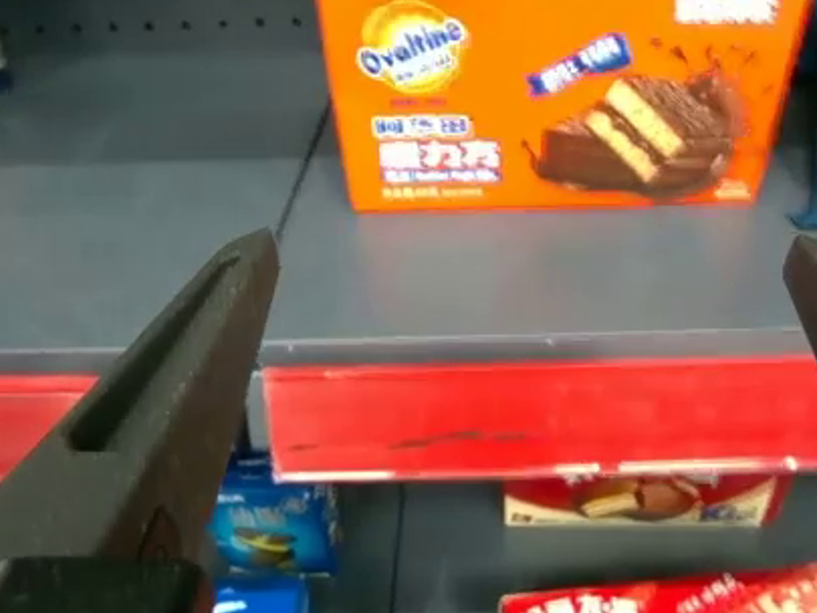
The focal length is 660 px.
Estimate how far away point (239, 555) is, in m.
0.558
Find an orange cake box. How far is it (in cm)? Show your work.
Position in the image: (561, 69)
Edge pixels: (329, 77), (791, 67)
Apparent size = sqrt((791 - 329)^2 + (77 - 67)^2) = 462 px
Real size: about 17.7 cm
Depth = focal length * real size / apparent size = 660 * 17.7 / 462 = 25.3 cm
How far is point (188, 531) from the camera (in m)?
0.083
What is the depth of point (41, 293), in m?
0.249
